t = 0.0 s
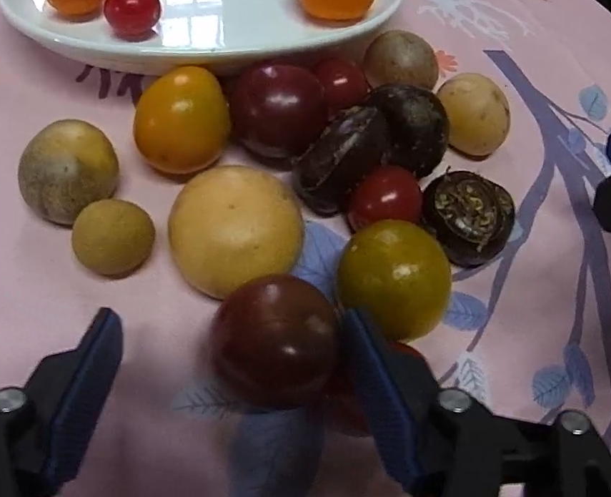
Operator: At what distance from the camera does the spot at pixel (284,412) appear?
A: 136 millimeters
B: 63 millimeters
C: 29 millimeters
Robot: A
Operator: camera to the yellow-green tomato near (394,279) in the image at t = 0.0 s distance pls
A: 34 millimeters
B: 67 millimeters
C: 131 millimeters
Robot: C
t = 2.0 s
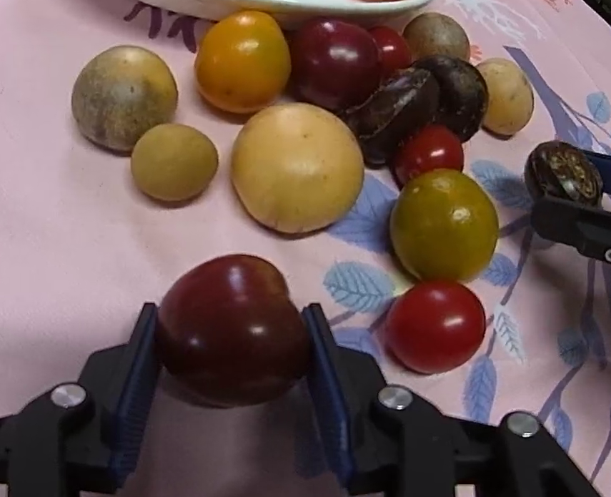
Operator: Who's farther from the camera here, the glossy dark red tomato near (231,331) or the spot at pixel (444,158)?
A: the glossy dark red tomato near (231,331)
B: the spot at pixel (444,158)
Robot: B
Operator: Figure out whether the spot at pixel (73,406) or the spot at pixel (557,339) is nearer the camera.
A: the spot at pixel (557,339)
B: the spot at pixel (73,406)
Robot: B
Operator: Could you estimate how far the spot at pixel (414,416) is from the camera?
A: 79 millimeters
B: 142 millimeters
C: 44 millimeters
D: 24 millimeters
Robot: A
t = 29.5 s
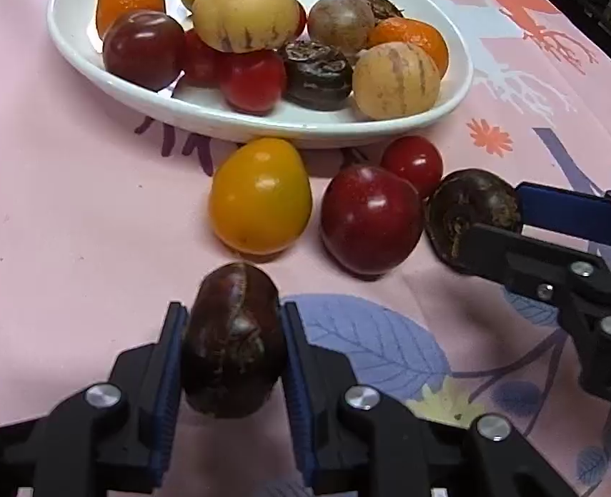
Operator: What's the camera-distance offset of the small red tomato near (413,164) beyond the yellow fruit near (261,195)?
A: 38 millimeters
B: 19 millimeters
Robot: A
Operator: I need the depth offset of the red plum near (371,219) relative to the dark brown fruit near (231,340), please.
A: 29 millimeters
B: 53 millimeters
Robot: B
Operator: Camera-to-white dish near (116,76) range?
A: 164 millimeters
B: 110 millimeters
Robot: A
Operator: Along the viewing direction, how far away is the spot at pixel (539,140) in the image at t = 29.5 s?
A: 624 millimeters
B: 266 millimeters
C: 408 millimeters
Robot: B
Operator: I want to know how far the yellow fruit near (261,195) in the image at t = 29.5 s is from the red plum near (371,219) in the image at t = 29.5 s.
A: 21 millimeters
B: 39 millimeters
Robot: B
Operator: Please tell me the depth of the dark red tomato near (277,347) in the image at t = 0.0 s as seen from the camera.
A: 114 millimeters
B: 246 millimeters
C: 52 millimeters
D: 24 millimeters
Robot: A
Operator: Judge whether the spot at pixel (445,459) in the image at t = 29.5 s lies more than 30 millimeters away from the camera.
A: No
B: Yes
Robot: B
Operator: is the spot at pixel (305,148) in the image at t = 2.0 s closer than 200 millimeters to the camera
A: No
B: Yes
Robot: B
